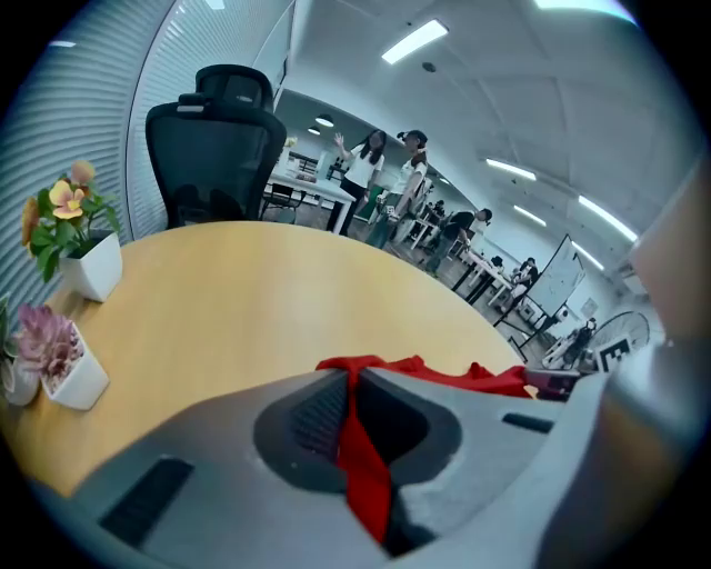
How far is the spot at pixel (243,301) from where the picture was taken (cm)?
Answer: Approximately 19.1 cm.
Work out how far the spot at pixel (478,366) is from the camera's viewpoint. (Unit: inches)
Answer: Approximately 9.2 in.
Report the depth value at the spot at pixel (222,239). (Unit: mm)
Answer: Approximately 270 mm.
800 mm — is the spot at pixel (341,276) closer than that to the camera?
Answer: Yes.
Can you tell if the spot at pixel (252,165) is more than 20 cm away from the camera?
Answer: Yes.
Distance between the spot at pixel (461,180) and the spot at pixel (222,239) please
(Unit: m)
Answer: Approximately 5.608 m.
